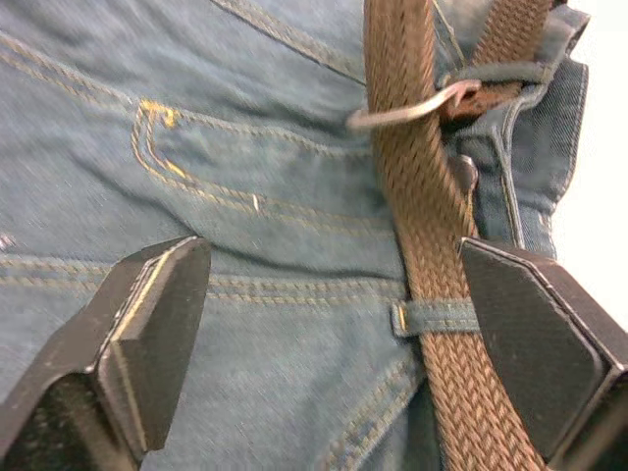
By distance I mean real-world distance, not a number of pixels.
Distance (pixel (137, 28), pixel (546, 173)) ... 0.223 metres
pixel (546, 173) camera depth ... 0.192 metres
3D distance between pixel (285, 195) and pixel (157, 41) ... 0.110 metres
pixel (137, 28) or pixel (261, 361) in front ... pixel (261, 361)
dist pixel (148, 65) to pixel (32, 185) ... 0.081 metres
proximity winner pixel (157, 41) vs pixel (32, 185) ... pixel (32, 185)
